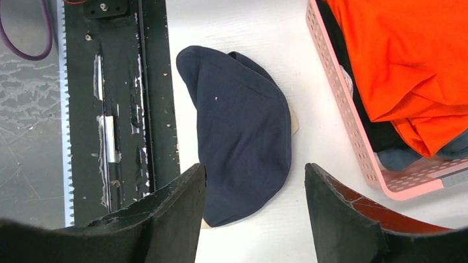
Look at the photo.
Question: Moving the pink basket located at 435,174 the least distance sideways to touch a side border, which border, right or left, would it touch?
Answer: right

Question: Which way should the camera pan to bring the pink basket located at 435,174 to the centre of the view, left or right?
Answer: right

